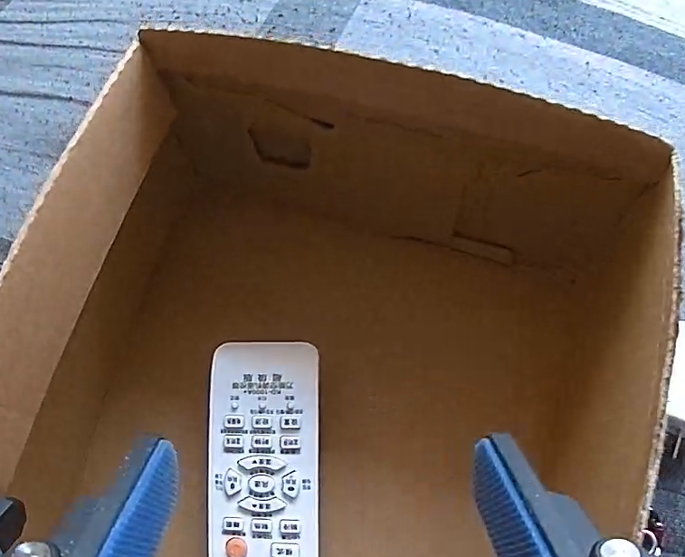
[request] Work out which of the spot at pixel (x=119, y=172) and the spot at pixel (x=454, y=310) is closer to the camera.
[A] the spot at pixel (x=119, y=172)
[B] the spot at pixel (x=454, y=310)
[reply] A
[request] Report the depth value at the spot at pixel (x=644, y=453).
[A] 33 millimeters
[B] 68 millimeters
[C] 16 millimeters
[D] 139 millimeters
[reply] D
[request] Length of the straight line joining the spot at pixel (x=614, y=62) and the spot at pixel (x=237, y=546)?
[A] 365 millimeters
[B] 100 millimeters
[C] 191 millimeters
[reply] A
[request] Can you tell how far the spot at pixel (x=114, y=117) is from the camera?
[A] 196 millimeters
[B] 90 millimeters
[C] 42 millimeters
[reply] A
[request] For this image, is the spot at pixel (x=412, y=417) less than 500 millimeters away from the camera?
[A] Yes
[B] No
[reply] A
